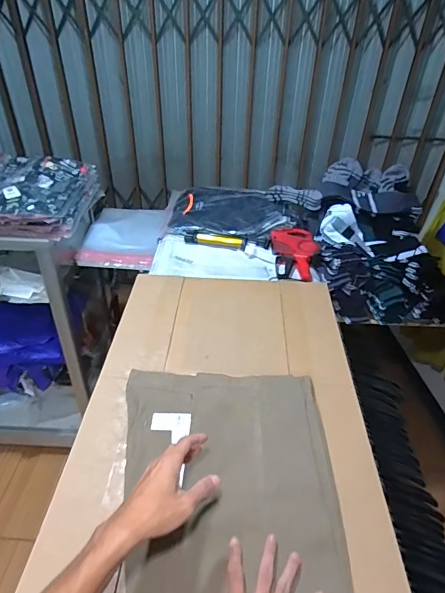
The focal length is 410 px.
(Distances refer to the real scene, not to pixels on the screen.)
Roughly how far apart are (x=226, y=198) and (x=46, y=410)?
113.9 centimetres

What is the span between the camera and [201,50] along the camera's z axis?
1.92 m

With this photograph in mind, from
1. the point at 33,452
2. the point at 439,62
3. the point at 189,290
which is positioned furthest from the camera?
the point at 439,62

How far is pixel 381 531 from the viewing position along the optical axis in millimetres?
569

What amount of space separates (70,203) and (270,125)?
131.8cm

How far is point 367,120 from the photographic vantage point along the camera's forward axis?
2.03m

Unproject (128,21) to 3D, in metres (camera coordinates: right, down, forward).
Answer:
(-0.434, -1.270, 1.869)

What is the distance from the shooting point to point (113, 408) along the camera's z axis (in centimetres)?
74.5

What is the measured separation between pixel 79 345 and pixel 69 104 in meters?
1.34

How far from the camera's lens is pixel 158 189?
2311 mm

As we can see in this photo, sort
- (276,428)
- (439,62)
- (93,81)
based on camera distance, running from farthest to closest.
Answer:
(93,81) > (439,62) > (276,428)

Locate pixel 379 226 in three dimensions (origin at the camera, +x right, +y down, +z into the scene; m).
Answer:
(0.501, -0.222, 1.291)

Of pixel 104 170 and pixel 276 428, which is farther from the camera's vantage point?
pixel 104 170

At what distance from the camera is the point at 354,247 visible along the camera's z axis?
1.07m

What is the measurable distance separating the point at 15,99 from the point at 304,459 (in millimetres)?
2364

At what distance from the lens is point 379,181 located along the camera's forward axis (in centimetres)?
135.0

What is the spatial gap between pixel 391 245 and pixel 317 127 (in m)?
1.08

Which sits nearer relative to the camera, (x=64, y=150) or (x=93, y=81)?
(x=93, y=81)

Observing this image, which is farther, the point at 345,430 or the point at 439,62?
the point at 439,62

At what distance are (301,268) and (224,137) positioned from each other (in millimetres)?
1299

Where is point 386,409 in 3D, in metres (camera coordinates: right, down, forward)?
(0.461, 0.317, 1.138)

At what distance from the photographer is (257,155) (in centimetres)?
219.2

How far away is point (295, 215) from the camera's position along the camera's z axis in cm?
133.1
